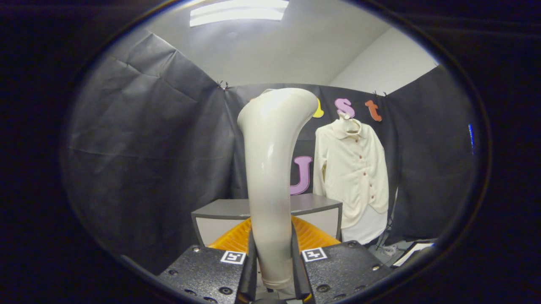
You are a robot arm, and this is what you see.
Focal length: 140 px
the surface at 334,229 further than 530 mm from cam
nope
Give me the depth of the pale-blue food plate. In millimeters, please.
not in this picture
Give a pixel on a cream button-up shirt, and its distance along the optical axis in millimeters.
353,173, 573 mm
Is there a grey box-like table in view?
yep
